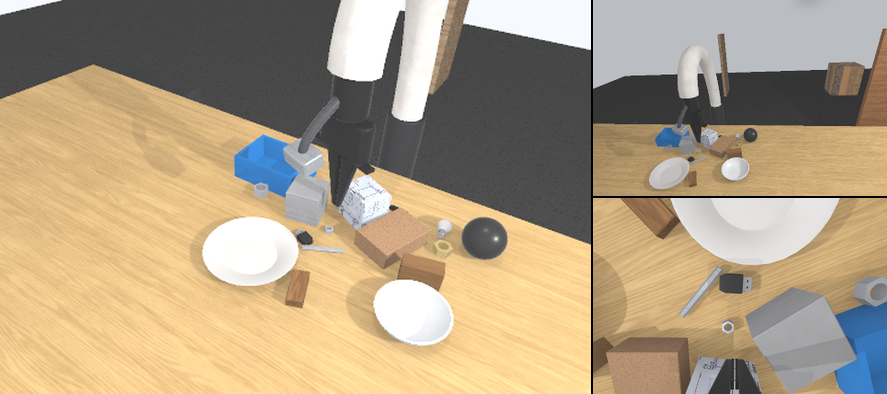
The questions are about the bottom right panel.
- TCP to the plug at pixel (734, 283) along tool axis: 3.6 centimetres
- claw alignment to the plate at pixel (754, 211): 1.8 centimetres right and 12.8 centimetres up
- the nut at pixel (728, 330) lateral displacement from the gripper axis: 0.7 centimetres left
- the driver bit at pixel (701, 291) relative offset (hand frame): 3.4 centimetres left, 5.5 centimetres up and 3.8 centimetres forward
- Aim at the plug at pixel (734, 283) image vertical direction: up
- the box at pixel (650, 384) distance from fingertips: 8.9 centimetres
- the nut at pixel (728, 330) camera range: 16.0 centimetres
- the plate at pixel (754, 211) z-depth: 13.4 centimetres
